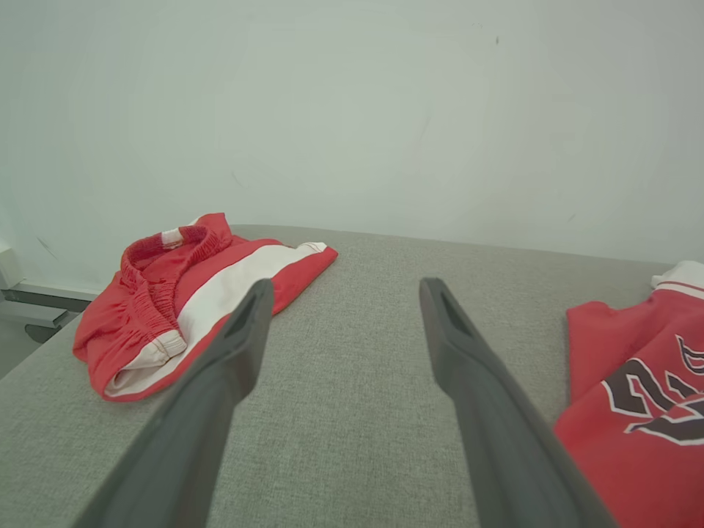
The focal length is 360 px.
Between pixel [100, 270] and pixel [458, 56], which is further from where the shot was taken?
In terms of distance to the camera, between pixel [458, 56] and pixel [100, 270] the larger belongs to pixel [100, 270].
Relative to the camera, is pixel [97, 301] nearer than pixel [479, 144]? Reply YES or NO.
YES
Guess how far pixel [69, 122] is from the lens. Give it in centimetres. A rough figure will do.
Pixel [69, 122] sits 61 centimeters from the camera.
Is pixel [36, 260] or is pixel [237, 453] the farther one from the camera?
Of the pair pixel [36, 260] and pixel [237, 453], the one farther out is pixel [36, 260].
